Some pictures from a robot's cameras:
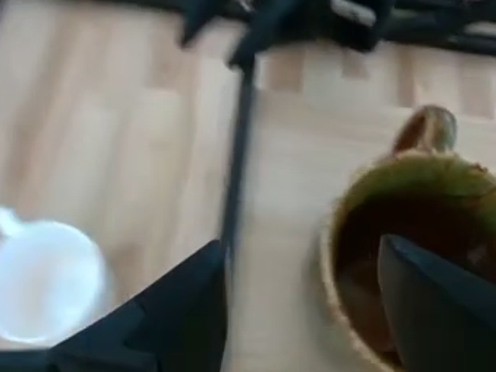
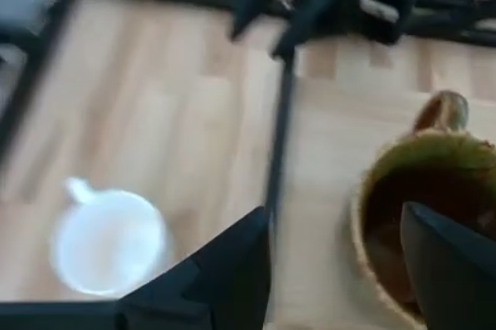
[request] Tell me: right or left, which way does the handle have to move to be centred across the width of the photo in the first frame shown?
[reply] right
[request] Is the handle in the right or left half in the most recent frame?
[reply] left
